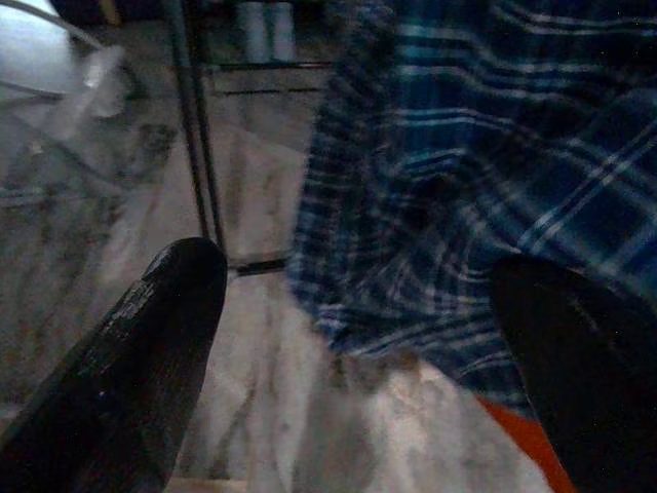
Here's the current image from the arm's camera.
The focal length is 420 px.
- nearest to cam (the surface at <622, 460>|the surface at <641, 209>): The surface at <622, 460>
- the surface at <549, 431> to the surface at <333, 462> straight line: 0.622 metres
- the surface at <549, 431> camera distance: 0.077 metres
